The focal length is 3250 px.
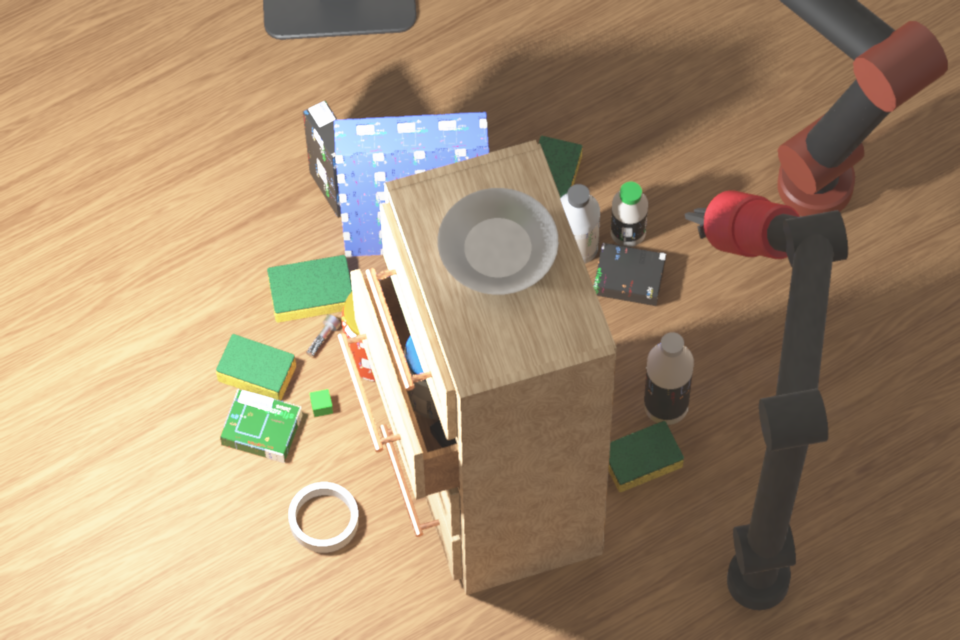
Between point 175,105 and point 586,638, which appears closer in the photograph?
point 586,638

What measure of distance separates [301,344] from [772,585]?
0.730 m

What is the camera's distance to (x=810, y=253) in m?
3.998

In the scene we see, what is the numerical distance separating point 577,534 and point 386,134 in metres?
0.581

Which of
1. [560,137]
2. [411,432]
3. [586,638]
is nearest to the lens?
[411,432]

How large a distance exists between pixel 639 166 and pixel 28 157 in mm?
862

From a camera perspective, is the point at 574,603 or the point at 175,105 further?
the point at 175,105

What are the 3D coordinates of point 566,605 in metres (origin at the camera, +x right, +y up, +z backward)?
(0.114, -0.376, -4.272)

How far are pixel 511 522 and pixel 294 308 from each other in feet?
1.693

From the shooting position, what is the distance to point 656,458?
14.215ft

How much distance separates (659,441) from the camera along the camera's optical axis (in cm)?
434.4

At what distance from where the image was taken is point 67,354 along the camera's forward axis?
14.580 feet

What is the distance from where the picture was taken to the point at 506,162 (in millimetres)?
3878

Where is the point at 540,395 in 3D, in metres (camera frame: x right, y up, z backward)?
(0.071, -0.088, -3.801)

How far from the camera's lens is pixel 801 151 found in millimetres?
4421

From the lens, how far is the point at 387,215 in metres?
3.864

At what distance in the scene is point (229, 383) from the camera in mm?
4413
